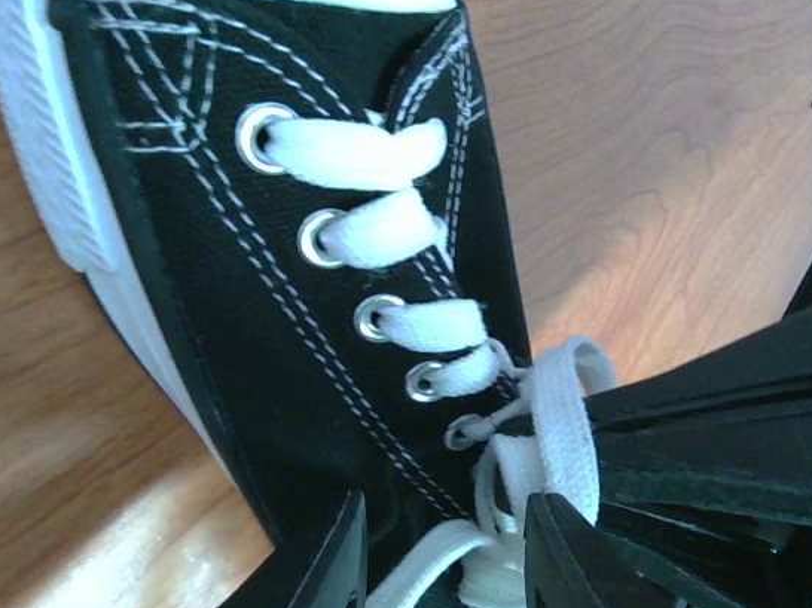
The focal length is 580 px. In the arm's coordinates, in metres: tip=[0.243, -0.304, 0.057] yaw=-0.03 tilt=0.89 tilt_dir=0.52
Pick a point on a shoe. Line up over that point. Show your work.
Shoe: pixel (256, 149)
Where the gripper would land: (389, 508)
Gap right in the picture ≈ -0.029 m
Gap up in the picture ≈ 0.058 m
Picture right, in the arm's axes = (cos(yaw), sin(yaw)) = (cos(-0.03), sin(-0.03)) = (1.000, -0.030)
Picture up, in the arm's axes = (-sin(yaw), cos(yaw)) = (0.030, 1.000)
Move = gap right × picture right + gap up × picture up = -0.029 × (1.000, -0.030) + 0.058 × (0.030, 1.000) = (-0.027, 0.059) m
Target = tip + move = (0.243, -0.304) + (-0.027, 0.059) = (0.216, -0.245) m
Distance to move = √((-0.027)² + 0.059²) = 0.065 m
Already lined up (within 0.02 m)? 0.065 ≥ 0.02, so no
